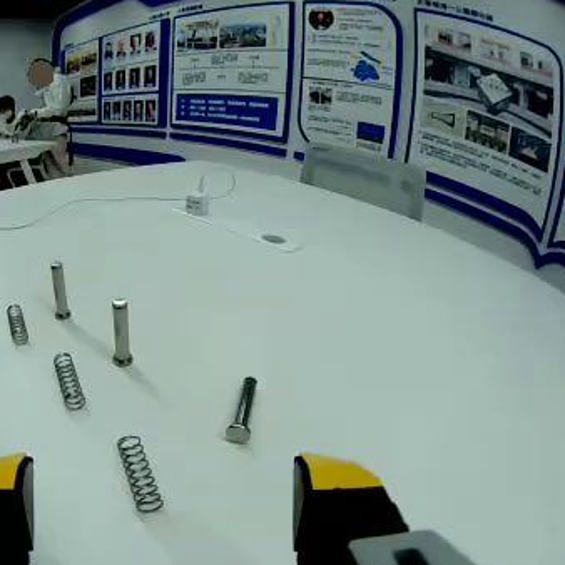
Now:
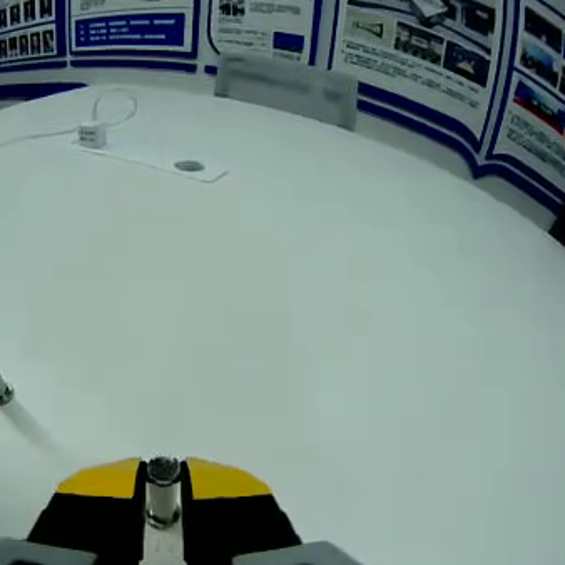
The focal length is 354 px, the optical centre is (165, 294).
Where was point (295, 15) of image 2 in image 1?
[376, 106]
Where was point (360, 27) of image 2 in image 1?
[434, 118]
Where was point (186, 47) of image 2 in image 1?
[277, 132]
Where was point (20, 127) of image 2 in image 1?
[133, 188]
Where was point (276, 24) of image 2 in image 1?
[360, 113]
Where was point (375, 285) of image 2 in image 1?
[408, 335]
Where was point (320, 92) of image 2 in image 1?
[397, 184]
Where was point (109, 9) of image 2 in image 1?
[209, 86]
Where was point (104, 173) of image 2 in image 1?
[206, 235]
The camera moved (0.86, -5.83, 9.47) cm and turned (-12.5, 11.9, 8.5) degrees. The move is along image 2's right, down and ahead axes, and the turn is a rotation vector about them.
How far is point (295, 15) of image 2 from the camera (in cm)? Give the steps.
Match in image 1: (376, 106)
Lens distortion: too large to triangulate
Depth by eye ≈ 140.5 cm
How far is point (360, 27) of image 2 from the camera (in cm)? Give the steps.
Match in image 1: (434, 118)
Lens distortion: too large to triangulate
Depth by eye ≈ 125.1 cm
